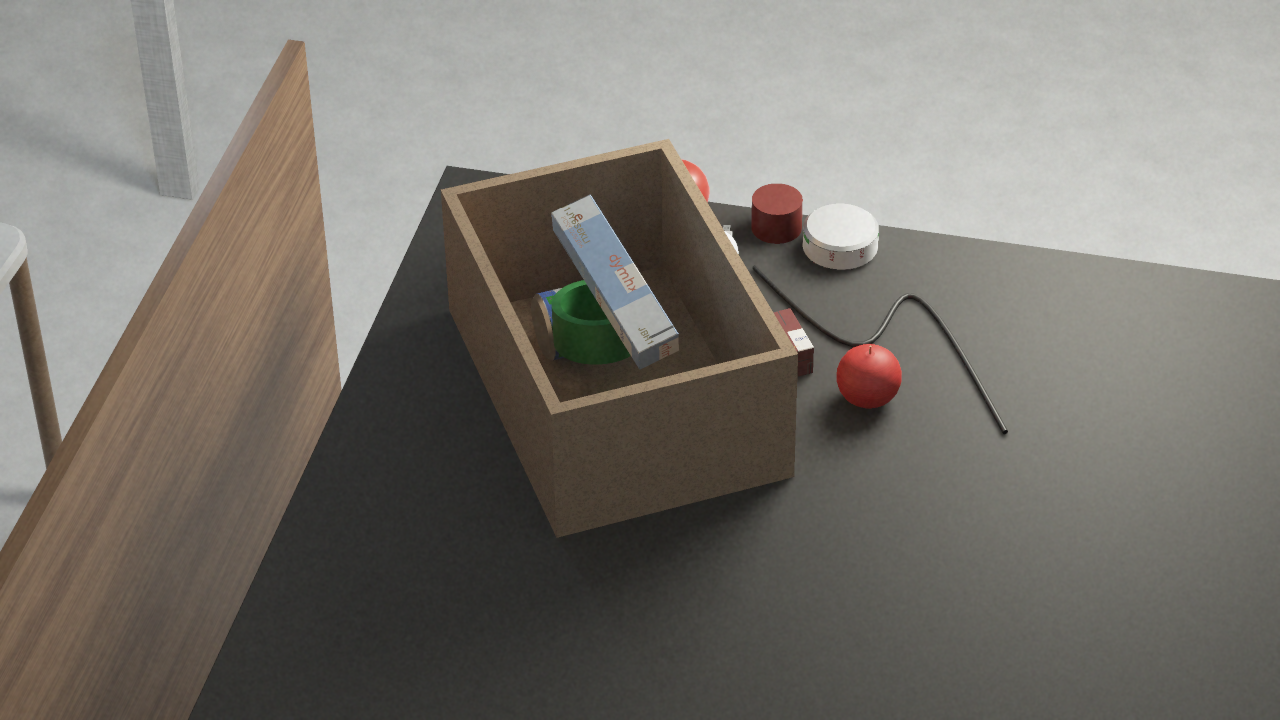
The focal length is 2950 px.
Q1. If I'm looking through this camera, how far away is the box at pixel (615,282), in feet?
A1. 10.0

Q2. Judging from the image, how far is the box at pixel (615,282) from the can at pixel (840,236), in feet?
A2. 1.2

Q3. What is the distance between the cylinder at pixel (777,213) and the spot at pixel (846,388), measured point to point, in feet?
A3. 1.0

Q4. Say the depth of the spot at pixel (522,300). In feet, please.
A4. 10.7

